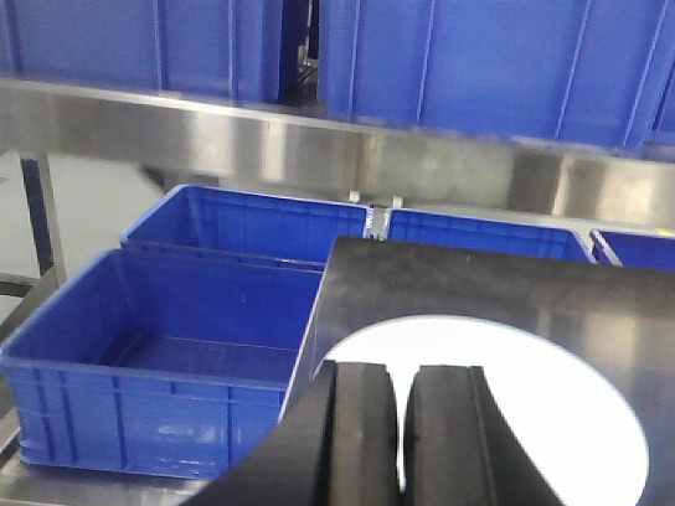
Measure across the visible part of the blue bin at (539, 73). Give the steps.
Real span ≈ 29.4 cm
Edges: (320, 73), (668, 73)
Span in pixels = 668 − 320 = 348 px
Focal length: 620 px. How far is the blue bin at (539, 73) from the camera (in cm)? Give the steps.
Depth = focal length × real span / span in pixels = 620 × 29.4 / 348 = 52.4 cm
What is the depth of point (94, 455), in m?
0.817
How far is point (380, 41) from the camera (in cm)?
50.7
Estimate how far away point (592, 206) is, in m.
0.548
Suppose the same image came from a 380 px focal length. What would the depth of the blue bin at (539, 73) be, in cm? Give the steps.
Depth = focal length × real span / span in pixels = 380 × 29.4 / 348 = 32.1 cm
